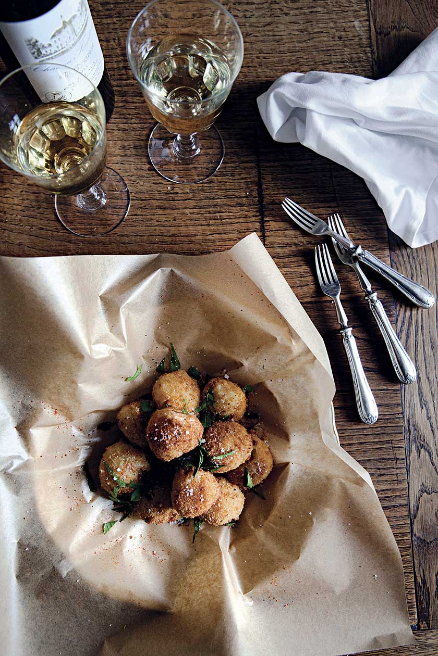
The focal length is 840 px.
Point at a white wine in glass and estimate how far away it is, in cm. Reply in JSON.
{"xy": [61, 147], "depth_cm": 72.5}
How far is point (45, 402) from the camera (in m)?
0.737
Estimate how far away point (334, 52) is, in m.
0.811
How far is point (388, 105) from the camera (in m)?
0.767
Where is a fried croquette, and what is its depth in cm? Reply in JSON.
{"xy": [172, 433], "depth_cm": 70.9}
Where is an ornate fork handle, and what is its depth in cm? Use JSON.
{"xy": [359, 380], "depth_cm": 76.4}
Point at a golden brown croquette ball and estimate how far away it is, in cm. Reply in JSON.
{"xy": [254, 464], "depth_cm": 74.3}
